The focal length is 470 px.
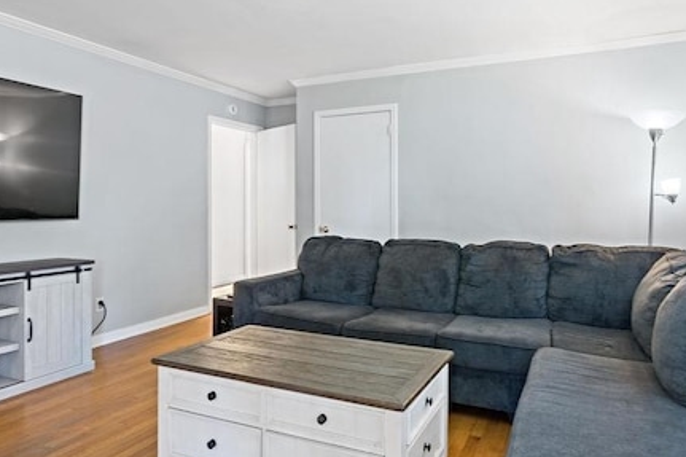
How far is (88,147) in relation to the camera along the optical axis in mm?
3838

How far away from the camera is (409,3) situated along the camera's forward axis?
299 cm

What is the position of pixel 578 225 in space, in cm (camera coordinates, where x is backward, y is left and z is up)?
(-369, -194, 3)

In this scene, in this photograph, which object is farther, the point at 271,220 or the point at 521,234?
the point at 271,220

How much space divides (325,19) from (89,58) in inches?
77.2

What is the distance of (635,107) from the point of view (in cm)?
348

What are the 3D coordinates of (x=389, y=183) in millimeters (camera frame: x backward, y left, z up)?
(-4400, -450, 422)

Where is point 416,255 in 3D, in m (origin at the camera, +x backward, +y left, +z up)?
(-3.36, -0.54, -0.20)

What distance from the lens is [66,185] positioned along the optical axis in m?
3.63

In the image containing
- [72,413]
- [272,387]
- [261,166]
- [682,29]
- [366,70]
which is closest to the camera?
[272,387]

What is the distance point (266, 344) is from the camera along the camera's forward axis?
2299mm

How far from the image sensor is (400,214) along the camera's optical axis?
435 cm

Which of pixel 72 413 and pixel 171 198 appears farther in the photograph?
pixel 171 198

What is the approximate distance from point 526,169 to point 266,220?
3114 mm

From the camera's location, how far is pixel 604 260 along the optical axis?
2.81 m

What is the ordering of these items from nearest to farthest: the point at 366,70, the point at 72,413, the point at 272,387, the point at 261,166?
the point at 272,387 < the point at 72,413 < the point at 366,70 < the point at 261,166

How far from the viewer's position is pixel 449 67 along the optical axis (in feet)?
13.5

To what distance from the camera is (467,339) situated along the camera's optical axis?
8.29ft

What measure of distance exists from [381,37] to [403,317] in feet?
7.03

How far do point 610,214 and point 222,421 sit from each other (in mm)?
3223

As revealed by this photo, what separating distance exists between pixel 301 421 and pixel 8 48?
10.8ft

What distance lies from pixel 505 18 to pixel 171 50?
2.65 metres

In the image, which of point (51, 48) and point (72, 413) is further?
point (51, 48)
